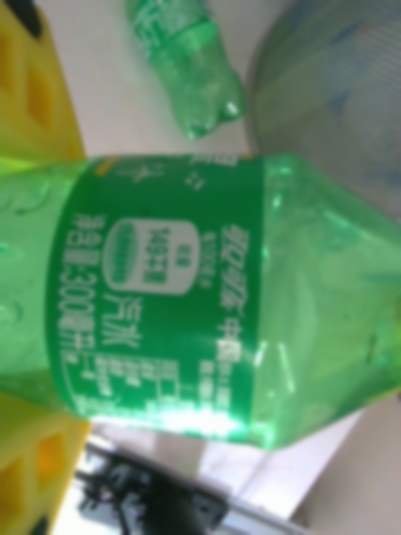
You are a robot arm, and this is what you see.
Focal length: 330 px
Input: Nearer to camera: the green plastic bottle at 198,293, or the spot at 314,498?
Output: the green plastic bottle at 198,293
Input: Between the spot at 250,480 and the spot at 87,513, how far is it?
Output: 22.1 centimeters
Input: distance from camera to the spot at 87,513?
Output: 34.3 centimeters
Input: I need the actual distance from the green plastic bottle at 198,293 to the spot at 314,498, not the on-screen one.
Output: 68.7 centimeters
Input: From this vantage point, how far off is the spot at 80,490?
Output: 34.3 centimeters
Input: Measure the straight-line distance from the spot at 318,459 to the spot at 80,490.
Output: 36.2 centimeters
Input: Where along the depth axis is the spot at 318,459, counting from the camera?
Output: 51.3 centimeters
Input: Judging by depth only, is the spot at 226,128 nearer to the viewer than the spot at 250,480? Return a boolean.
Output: true
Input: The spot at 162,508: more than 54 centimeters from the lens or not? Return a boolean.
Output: false
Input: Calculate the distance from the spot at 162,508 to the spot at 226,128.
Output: 41.3 centimeters
